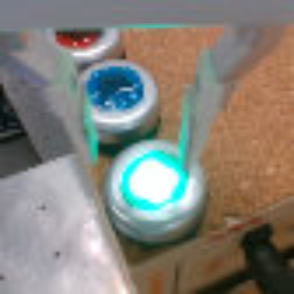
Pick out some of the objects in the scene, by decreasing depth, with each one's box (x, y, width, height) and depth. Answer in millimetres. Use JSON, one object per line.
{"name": "silver metal plate", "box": [0, 154, 130, 140], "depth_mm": 703}
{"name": "illuminated silver push button", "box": [105, 140, 101, 105], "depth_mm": 228}

